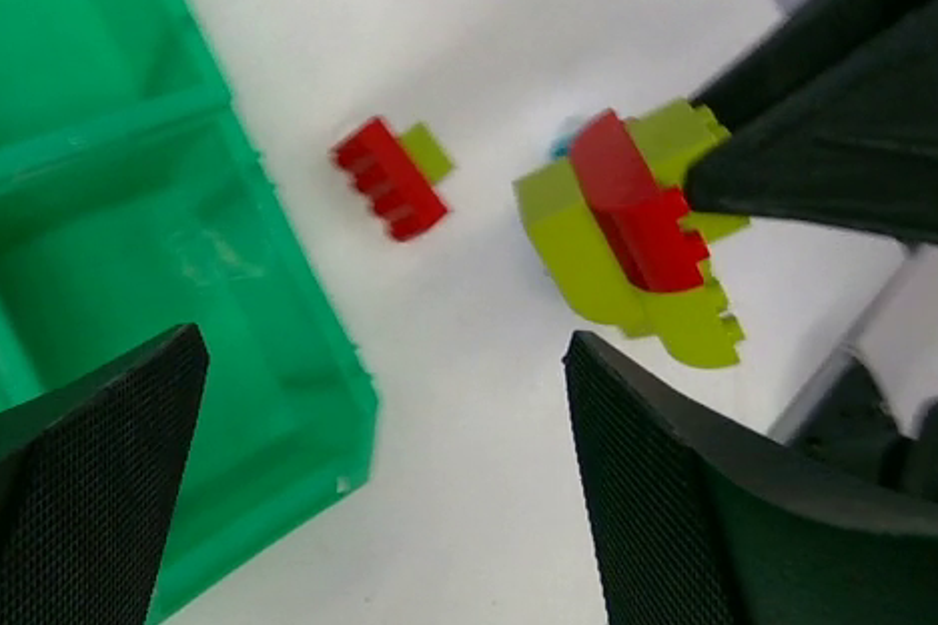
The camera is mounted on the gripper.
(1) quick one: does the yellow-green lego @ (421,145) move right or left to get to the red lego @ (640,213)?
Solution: right
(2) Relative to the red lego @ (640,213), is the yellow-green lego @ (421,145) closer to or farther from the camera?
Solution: farther
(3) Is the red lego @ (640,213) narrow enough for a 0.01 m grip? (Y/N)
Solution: N
